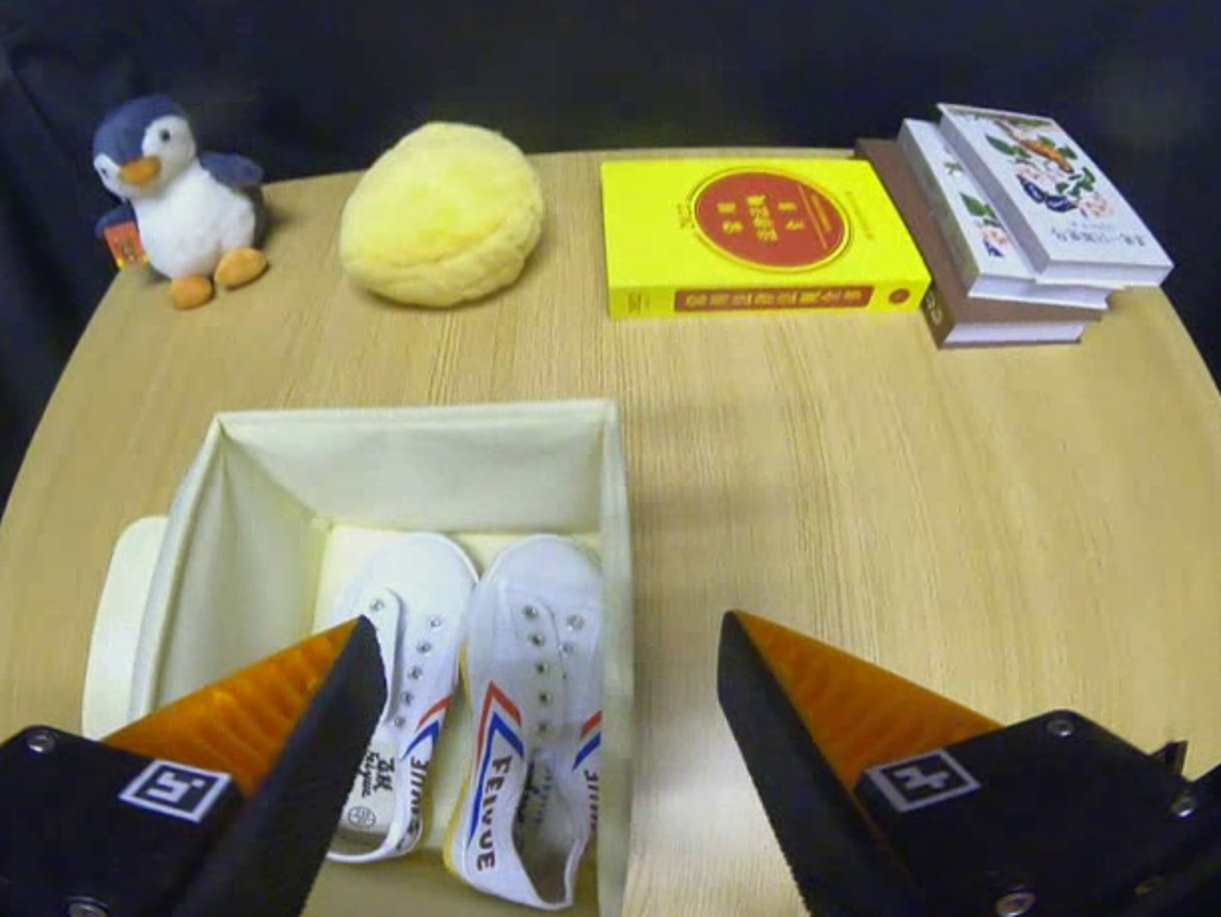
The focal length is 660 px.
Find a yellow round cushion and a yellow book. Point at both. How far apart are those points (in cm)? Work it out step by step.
Yellow round cushion: at (441, 213), depth ≈ 47.1 cm
Yellow book: at (759, 237), depth ≈ 51.8 cm
Gap in the image plane ≈ 25.5 cm
Depth gap = 51.8 - 47.1 = 4.7 cm
Total distance = sqrt(gap in the image plane^2 + depth gap^2) = sqrt(25.5^2 + 4.7^2) = 25.9 cm
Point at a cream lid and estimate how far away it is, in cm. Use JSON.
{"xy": [121, 623], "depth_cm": 37.1}
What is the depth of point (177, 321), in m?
0.58
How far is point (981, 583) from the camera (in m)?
0.34
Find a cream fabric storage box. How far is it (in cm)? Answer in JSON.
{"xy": [413, 463], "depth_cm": 31.5}
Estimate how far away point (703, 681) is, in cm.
33.4
